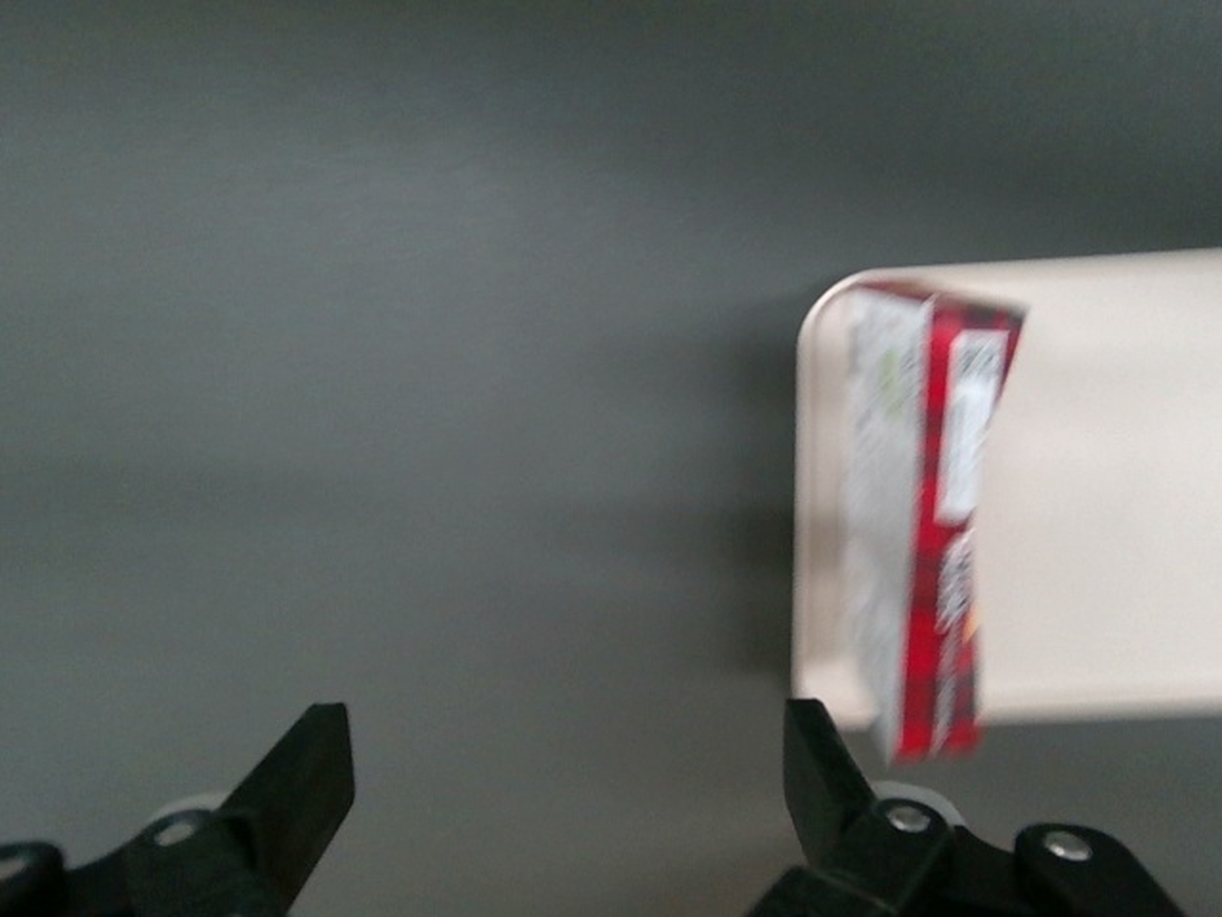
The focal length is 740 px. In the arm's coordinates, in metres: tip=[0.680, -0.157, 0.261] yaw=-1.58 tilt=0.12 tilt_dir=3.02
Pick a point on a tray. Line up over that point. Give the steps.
Tray: at (1110, 499)
Where the gripper would land: (597, 431)
Gap right in the picture ~ 0.289 m
Gap up in the picture ~ -0.040 m
Picture right, in the arm's axes = (cos(yaw), sin(yaw)) = (cos(-1.58), sin(-1.58)) = (-0.009, -1.000)
Picture up, in the arm's axes = (-sin(yaw), cos(yaw)) = (1.000, -0.009)
Move = gap right * picture right + gap up * picture up = 0.289 * (-0.009, -1.000) + (-0.040) * (1.000, -0.009) = (-0.043, -0.289) m
New position = tip + move = (0.680, -0.157) + (-0.043, -0.289) = (0.637, -0.446) m
Length of the move = sqrt((-0.043)**2 + (-0.289)**2) = 0.292 m
Lined up to begin with (within 0.02 m)? 0.292 >= 0.02, so no
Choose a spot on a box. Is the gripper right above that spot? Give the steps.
Box: at (936, 535)
Where the gripper would land: (597, 431)
Gap right in the picture ~ 0.145 m
Gap up in the picture ~ -0.019 m
Picture right, in the arm's axes = (cos(yaw), sin(yaw)) = (cos(-1.58), sin(-1.58)) = (-0.009, -1.000)
Picture up, in the arm's axes = (-sin(yaw), cos(yaw)) = (1.000, -0.009)
Move = gap right * picture right + gap up * picture up = 0.145 * (-0.009, -1.000) + (-0.019) * (1.000, -0.009) = (-0.020, -0.145) m
New position = tip + move = (0.680, -0.157) + (-0.020, -0.145) = (0.660, -0.302) m
Length of the move = sqrt((-0.020)**2 + (-0.145)**2) = 0.146 m
Lined up (within 0.02 m)? 0.146 >= 0.02, so no
